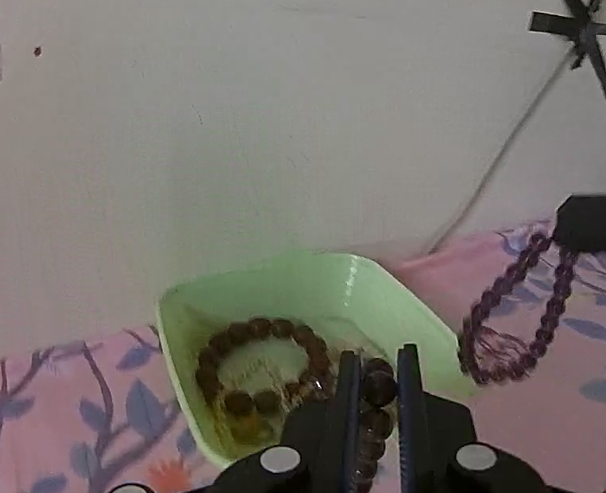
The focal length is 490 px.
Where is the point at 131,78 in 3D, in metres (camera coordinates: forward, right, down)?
(0.260, -0.102, -0.096)

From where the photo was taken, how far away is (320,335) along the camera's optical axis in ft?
1.25

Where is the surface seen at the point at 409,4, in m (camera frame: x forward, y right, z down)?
(0.311, 0.071, -0.173)

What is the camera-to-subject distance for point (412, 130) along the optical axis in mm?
375

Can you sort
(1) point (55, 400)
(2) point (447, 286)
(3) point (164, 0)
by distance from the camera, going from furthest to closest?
1. (2) point (447, 286)
2. (1) point (55, 400)
3. (3) point (164, 0)

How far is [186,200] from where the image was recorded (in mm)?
320

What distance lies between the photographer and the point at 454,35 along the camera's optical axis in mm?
342

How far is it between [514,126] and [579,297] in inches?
7.45

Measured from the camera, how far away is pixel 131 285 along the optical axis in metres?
0.34

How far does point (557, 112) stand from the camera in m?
0.45

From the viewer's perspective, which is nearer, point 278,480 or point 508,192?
point 278,480

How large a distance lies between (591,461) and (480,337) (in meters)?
0.15

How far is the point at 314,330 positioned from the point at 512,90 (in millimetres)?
278

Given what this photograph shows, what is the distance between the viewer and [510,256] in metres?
0.50

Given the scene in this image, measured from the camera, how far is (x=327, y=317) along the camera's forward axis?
1.298 ft

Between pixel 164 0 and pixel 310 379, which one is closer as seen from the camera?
pixel 164 0

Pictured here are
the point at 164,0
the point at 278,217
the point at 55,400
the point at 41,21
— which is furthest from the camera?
the point at 278,217

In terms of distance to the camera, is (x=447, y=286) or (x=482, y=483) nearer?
(x=482, y=483)

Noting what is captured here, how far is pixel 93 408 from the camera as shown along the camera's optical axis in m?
0.30

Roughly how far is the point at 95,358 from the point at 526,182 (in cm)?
44.5

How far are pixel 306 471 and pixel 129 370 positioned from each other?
289 mm

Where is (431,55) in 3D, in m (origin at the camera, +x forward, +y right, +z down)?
(0.343, 0.095, -0.147)

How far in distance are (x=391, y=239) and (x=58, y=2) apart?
1.081ft
